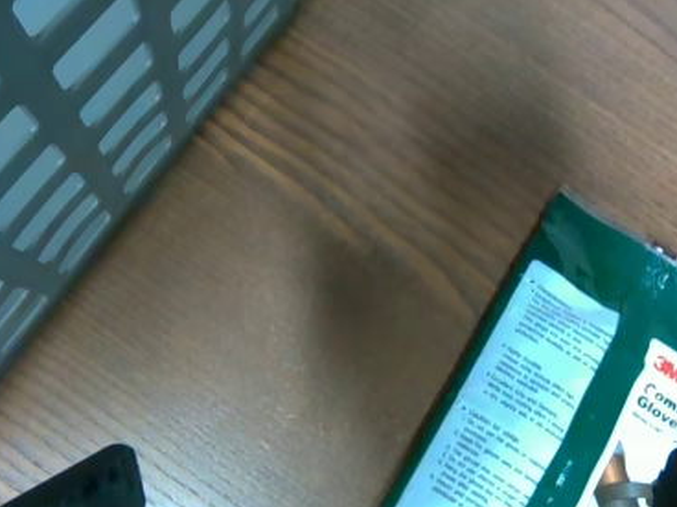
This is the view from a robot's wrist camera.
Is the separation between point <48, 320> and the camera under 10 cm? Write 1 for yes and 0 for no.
0
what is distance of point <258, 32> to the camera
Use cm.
25.0 cm.
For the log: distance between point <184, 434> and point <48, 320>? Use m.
0.077 m.
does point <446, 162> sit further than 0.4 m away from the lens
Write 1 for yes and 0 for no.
0
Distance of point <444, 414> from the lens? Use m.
0.257 m.
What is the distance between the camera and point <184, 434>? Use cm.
26.1 cm.
